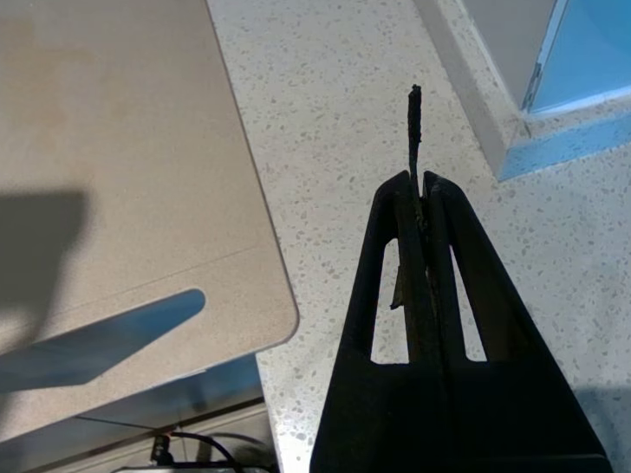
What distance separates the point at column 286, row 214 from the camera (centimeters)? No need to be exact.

around 37 centimeters

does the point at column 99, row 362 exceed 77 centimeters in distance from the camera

no

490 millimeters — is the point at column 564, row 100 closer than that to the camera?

yes

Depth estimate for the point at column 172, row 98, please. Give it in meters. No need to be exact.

around 0.41 meters

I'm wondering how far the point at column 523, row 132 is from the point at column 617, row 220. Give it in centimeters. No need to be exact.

around 9 centimeters

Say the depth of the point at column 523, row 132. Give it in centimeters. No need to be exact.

around 32 centimeters

